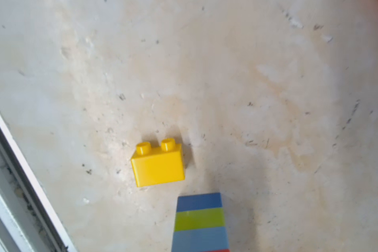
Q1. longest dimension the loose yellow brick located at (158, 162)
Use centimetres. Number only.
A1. 3.2

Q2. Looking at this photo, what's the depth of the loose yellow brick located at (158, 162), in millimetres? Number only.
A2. 169

